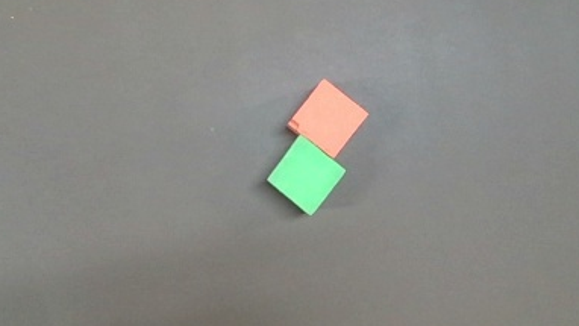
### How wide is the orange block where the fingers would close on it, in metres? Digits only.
0.057

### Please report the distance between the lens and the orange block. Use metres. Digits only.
0.598

